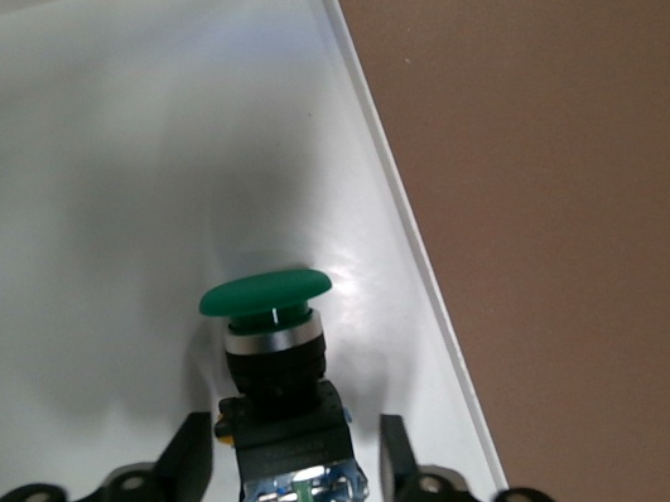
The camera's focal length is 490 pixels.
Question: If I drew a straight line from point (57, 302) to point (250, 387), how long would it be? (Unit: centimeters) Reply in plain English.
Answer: Straight line: 8.7 cm.

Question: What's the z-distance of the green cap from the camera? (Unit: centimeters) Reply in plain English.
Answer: Looks like 14.1 cm.

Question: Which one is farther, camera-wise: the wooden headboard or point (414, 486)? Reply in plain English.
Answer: I can't spot any wooden headboard.

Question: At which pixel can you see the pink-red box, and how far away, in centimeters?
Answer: I can't tell, because I don't see any pink-red box.

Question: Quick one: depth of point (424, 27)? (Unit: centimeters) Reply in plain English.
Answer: It's roughly 23.9 cm from the lens.

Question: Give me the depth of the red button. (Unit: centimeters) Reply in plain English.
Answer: I can't find the red button in this picture.

